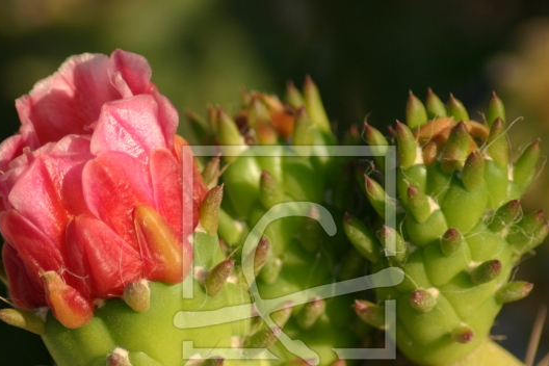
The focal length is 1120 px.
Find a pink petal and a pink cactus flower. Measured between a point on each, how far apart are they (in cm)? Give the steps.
Pink petal: pixel (52, 186), depth ≈ 18.0 cm
Pink cactus flower: pixel (92, 187), depth ≈ 17.9 cm
Difference across the image ≈ 0.7 cm
Depth difference = 18.0 − 17.9 = 0.1 cm
Straight-line distance = √(difference across the image² + depth difference²) = √(0.7² + 0.1²) = 0.7 cm
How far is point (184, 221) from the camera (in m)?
0.192
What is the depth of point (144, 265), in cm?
18.5
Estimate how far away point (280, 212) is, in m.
0.209
